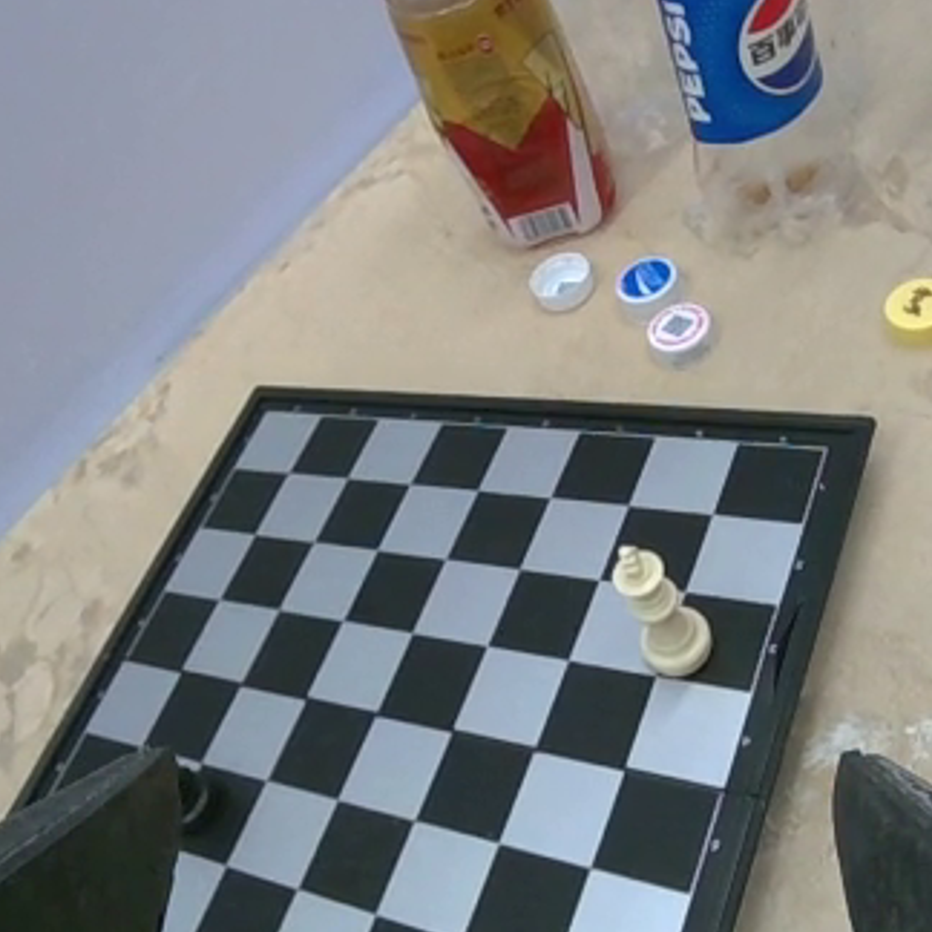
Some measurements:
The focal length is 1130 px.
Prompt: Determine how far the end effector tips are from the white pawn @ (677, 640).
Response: 24.4 cm

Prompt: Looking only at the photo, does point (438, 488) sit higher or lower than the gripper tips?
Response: higher

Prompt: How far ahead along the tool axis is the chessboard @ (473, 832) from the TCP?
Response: 11.9 cm

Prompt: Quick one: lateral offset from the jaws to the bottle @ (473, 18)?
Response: left: 2.9 cm

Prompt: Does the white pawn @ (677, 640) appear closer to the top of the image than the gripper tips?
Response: yes

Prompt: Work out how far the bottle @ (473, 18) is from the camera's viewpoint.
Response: 48.5 cm

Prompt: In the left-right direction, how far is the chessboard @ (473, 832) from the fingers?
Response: left: 2.3 cm

